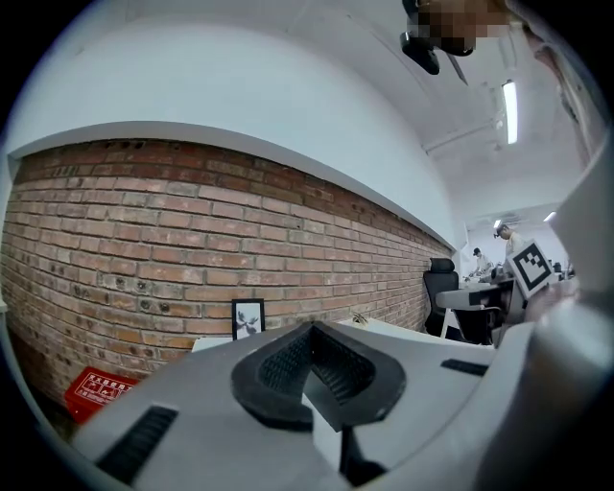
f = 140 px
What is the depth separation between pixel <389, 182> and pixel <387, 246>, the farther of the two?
About 13.9 cm.
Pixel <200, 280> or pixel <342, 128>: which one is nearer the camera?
Pixel <200, 280>.
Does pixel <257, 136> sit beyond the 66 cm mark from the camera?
No.
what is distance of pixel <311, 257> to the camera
About 62.0 cm.
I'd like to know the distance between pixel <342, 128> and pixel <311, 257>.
About 67.3 cm.
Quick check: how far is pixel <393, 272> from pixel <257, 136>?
About 110.2 cm.
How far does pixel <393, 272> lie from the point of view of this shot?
About 94.6 cm.
